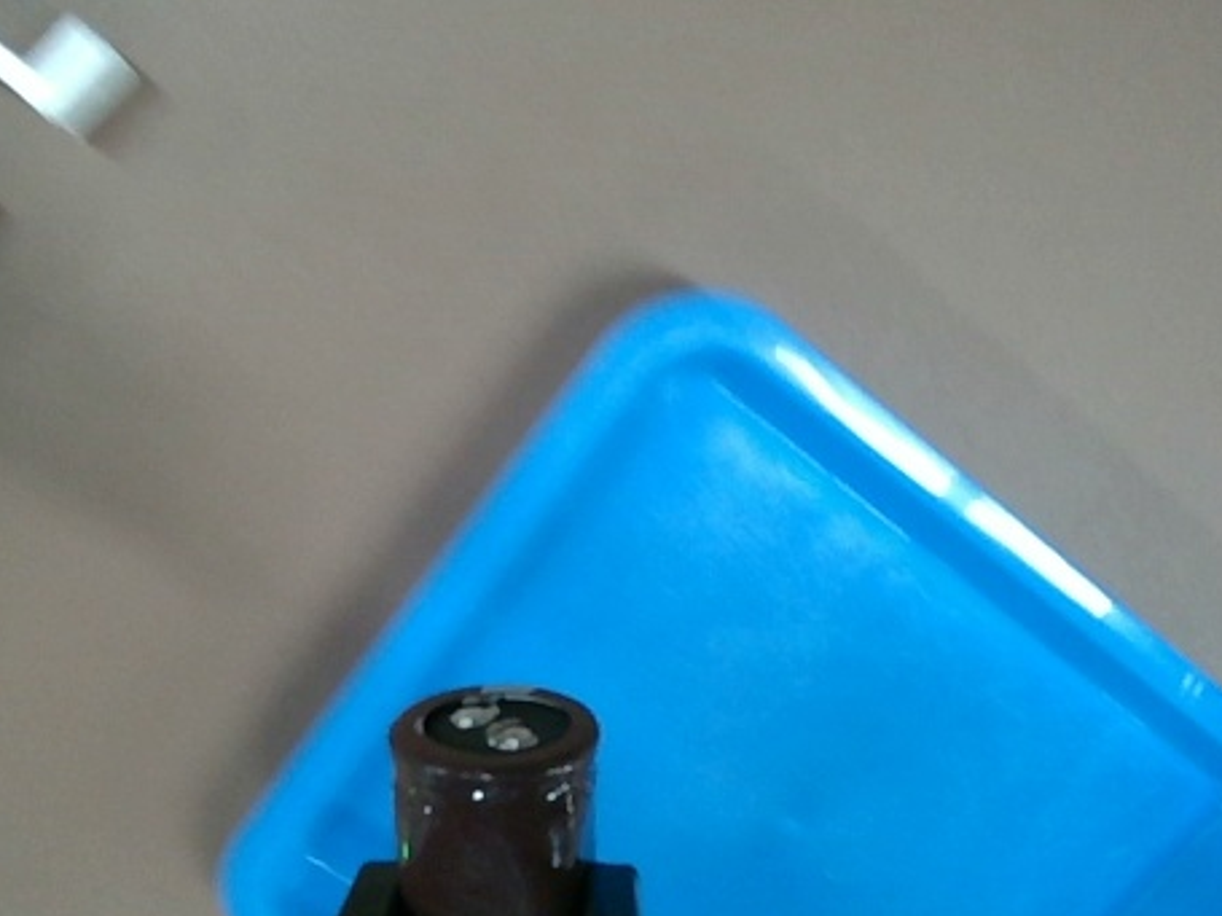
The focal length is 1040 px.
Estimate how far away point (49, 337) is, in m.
0.310
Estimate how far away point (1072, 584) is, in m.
0.334
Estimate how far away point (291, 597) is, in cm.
34.1
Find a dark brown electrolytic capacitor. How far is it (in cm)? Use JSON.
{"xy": [492, 758], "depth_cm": 13.7}
